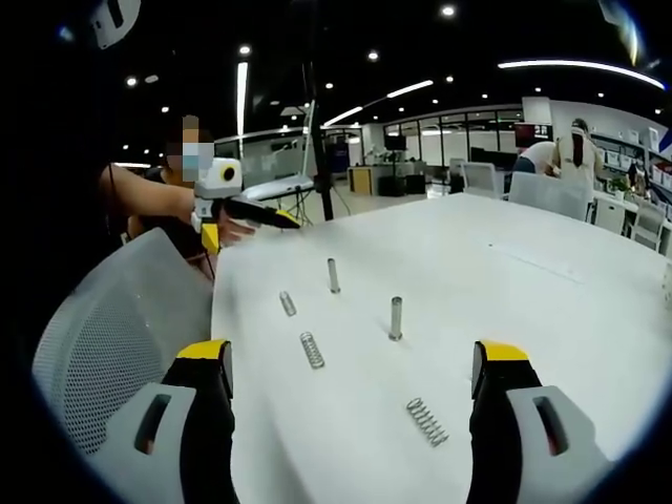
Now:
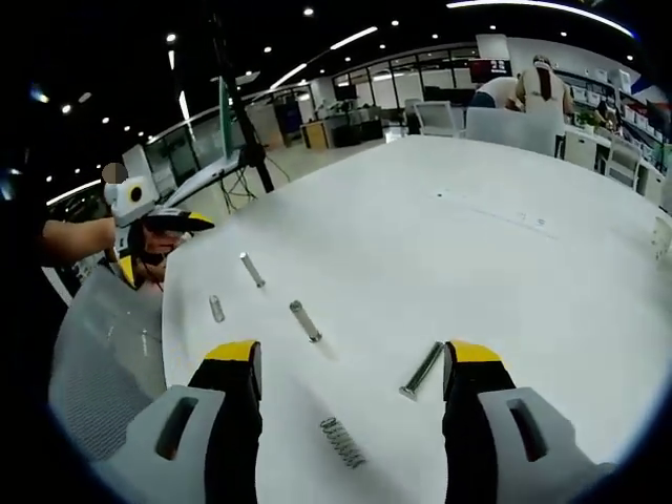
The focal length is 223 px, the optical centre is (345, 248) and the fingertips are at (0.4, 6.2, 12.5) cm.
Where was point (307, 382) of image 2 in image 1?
[389, 371]
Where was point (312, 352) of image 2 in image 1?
[392, 347]
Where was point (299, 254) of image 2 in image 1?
[372, 272]
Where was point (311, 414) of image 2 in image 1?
[394, 397]
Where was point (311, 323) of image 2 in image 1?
[398, 322]
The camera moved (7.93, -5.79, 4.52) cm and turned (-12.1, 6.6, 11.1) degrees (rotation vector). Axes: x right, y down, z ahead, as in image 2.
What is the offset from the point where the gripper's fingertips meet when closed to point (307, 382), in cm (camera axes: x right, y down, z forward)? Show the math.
In image 1: (389, 371)
Lens distortion: too large to triangulate
Depth by eye: about 18.7 cm
Right of the camera: about -3.7 cm
Down from the camera: about 13.2 cm
Offset = (right, down, depth) - fingertips = (-3.7, 13.2, 18.7) - (0.4, 6.2, 12.5) = (-4.1, 7.0, 6.2) cm
Between the fingers? no
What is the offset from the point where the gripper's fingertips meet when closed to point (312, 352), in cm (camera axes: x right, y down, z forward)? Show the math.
In image 1: (392, 347)
Lens distortion: too large to triangulate
Depth by eye: about 21.6 cm
Right of the camera: about -3.5 cm
Down from the camera: about 11.1 cm
Offset = (right, down, depth) - fingertips = (-3.5, 11.1, 21.6) - (0.4, 6.2, 12.5) = (-3.9, 4.9, 9.1) cm
Between the fingers? no
